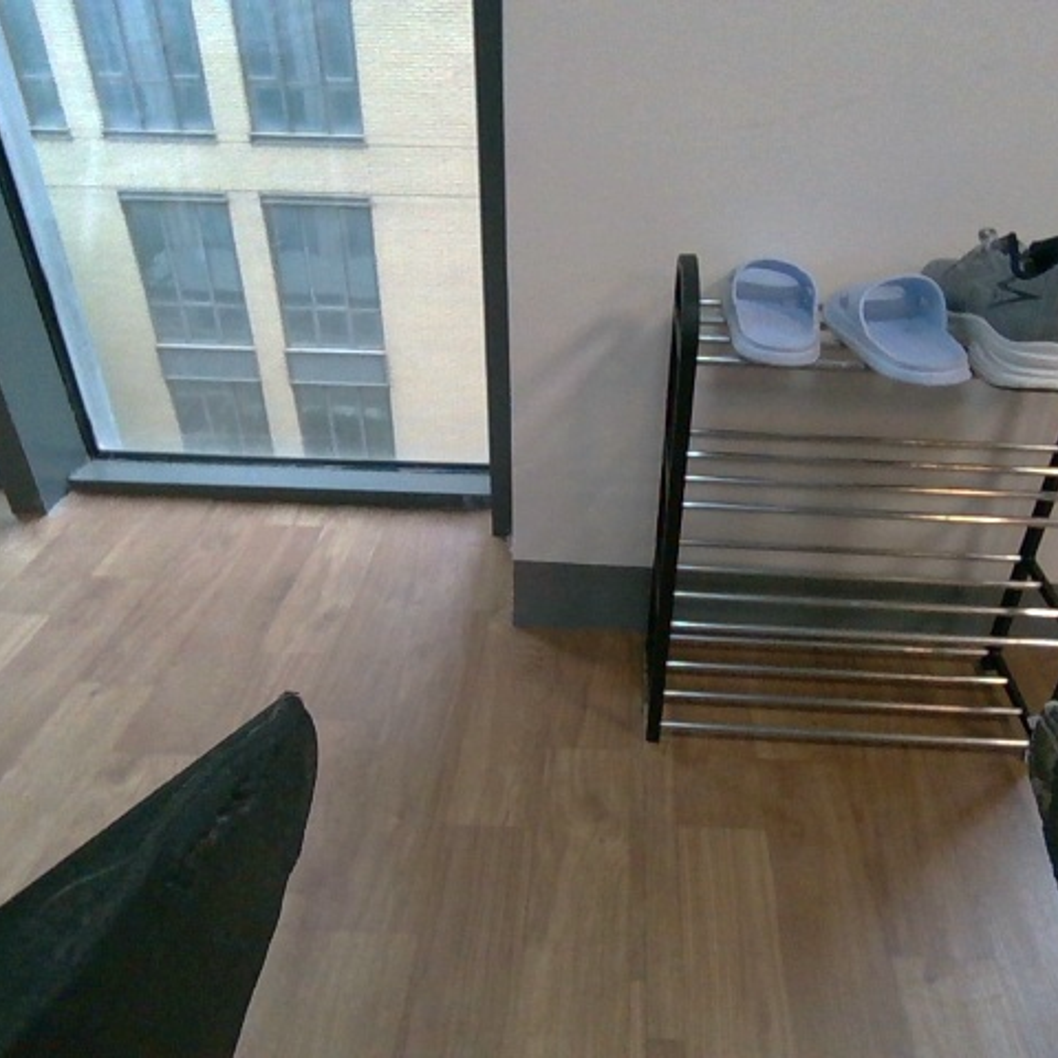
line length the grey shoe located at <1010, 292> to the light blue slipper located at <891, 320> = 10.6cm
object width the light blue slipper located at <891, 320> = 9.1cm
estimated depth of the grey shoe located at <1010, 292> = 80.6cm
